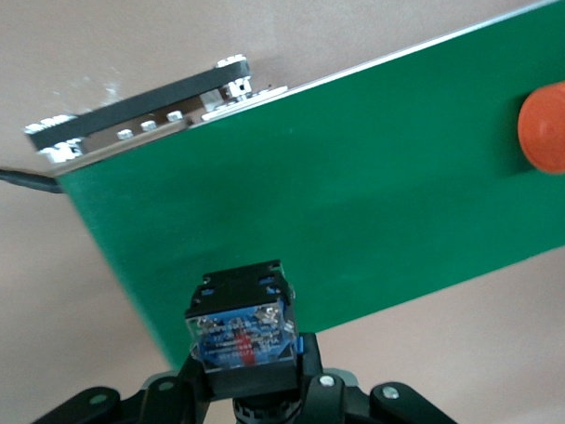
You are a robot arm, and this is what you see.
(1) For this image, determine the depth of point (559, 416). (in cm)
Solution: Looks like 39.8 centimetres.
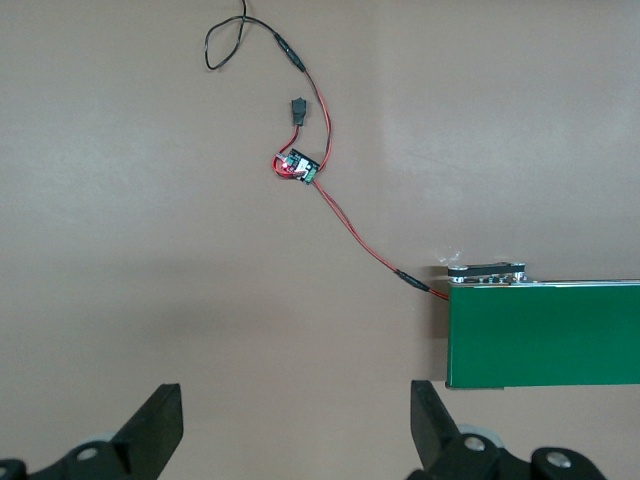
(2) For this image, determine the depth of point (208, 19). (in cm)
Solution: Looks like 56.4 centimetres.
